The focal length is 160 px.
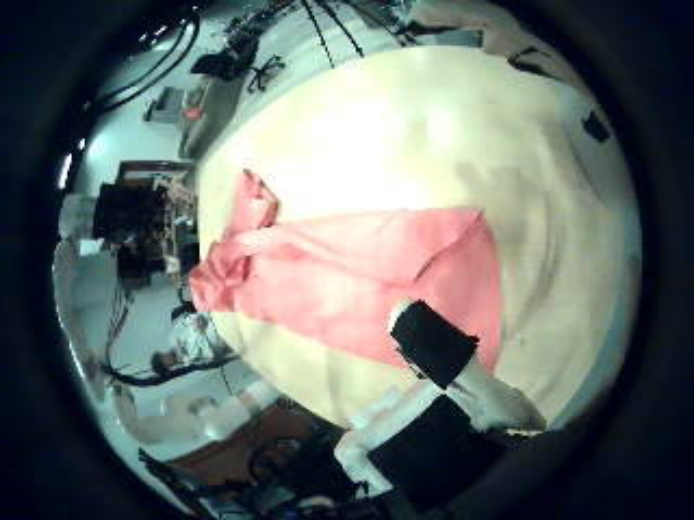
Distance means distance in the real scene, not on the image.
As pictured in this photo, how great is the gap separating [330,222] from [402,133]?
13.9 centimetres

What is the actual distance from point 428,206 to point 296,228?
0.523 ft

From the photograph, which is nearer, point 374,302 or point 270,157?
point 374,302

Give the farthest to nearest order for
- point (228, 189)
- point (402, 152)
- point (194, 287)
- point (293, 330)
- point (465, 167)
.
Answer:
point (228, 189) → point (194, 287) → point (293, 330) → point (402, 152) → point (465, 167)

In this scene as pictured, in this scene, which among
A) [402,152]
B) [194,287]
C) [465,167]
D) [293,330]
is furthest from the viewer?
[194,287]

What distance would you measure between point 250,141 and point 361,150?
30.1 cm

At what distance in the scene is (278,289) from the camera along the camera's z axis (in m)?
0.253

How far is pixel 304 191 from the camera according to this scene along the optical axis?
0.238 meters

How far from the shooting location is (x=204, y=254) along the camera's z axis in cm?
52.6

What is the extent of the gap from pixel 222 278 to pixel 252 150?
0.959 feet

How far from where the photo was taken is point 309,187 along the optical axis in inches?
9.14

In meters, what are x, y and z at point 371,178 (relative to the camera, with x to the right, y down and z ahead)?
(0.037, -0.093, 0.184)

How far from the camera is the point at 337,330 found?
0.728 feet

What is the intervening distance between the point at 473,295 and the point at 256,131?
48.9cm

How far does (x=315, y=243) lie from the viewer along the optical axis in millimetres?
189

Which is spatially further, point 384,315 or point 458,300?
point 384,315

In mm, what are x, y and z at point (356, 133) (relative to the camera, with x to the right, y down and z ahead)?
(21, -162, 184)

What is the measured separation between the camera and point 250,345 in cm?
42.1

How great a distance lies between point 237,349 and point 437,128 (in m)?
0.798

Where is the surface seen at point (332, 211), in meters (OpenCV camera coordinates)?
(-0.011, -0.060, 0.216)

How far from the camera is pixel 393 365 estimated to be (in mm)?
185

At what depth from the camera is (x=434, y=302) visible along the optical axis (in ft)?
0.501

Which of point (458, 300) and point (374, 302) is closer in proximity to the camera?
point (458, 300)
